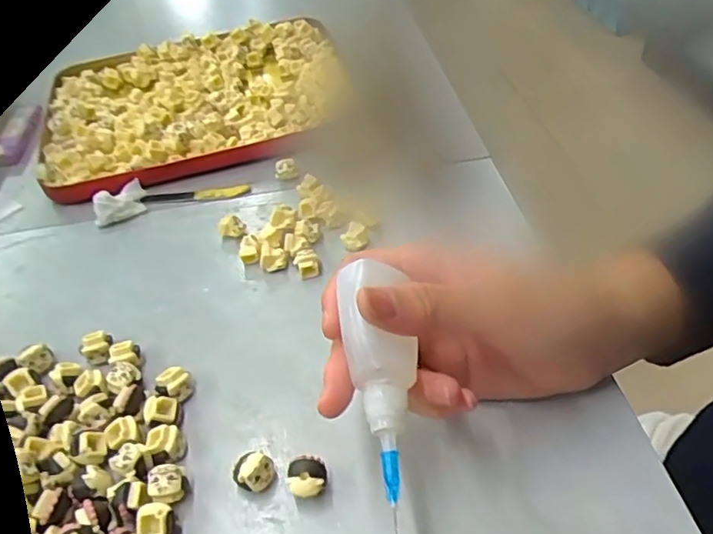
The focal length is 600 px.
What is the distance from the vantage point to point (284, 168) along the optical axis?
0.414m

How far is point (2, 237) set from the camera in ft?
1.316

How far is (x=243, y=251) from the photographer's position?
14.10 inches

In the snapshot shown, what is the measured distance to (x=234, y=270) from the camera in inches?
14.08

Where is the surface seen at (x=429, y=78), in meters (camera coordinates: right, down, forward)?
(0.083, -0.214, 0.685)

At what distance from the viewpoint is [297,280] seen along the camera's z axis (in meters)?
0.349

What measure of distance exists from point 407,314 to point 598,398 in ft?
0.372

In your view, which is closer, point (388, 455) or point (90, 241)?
point (388, 455)

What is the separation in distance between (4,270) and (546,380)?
12.90 inches

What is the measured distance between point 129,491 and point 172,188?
0.231 metres

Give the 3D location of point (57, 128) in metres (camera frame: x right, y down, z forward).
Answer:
(-0.231, -0.107, 0.464)

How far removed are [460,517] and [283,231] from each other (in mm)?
190

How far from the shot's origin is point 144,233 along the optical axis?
1.290 ft

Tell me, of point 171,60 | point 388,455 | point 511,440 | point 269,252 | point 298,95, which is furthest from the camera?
point 171,60

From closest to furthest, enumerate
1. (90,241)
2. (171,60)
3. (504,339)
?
(504,339) → (90,241) → (171,60)

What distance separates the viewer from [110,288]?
35.8cm

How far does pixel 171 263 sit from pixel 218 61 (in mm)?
256

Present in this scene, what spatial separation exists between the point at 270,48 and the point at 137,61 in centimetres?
12.4

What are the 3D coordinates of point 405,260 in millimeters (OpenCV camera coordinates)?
(21, -3, 261)

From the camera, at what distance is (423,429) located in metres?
0.267

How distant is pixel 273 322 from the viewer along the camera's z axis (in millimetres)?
330

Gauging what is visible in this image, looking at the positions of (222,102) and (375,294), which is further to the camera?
(222,102)

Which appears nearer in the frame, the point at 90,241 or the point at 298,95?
the point at 90,241
